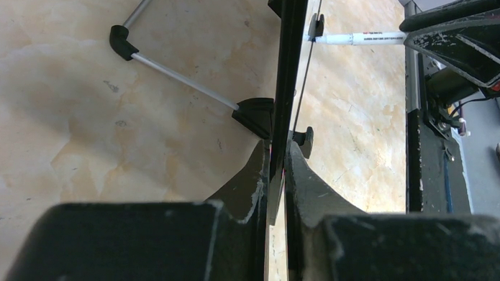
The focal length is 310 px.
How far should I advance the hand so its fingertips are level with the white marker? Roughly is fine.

About 5 inches.

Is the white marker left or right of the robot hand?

Right.

